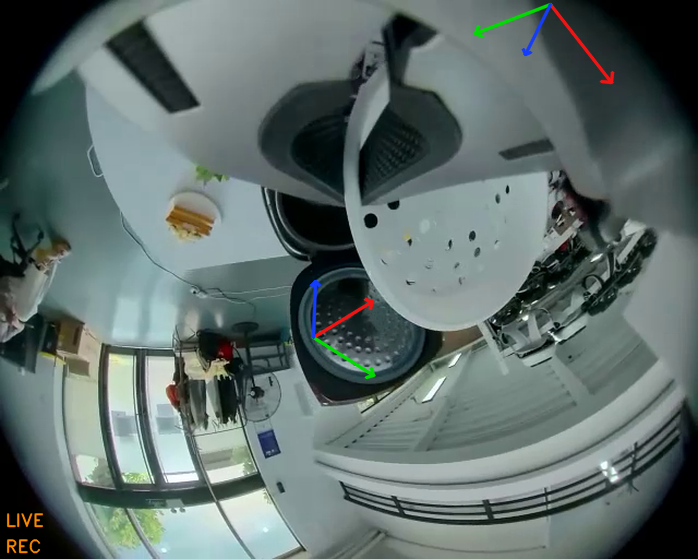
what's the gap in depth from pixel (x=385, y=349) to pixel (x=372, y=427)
about 2.86m
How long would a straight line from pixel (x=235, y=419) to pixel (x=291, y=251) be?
about 3.24m
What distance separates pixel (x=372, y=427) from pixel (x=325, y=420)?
about 1.23m
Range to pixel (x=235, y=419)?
about 1.86m
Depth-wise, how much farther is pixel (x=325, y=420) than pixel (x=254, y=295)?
about 0.92m
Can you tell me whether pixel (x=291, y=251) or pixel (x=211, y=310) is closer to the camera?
pixel (x=291, y=251)
